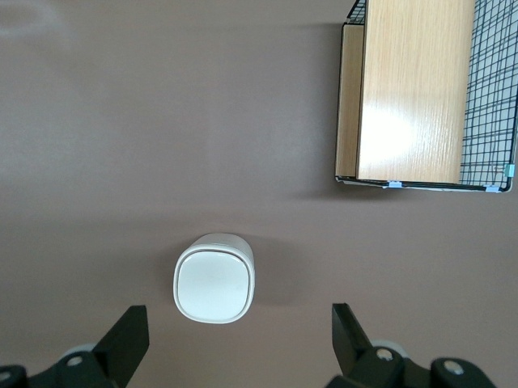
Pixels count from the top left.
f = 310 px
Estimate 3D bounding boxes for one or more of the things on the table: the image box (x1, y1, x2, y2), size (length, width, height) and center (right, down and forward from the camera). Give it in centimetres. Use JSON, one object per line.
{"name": "white plastic container", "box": [173, 234, 255, 324], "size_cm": [13.4, 13.0, 13.9], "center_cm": [-7.3, 14.3, 58.2]}

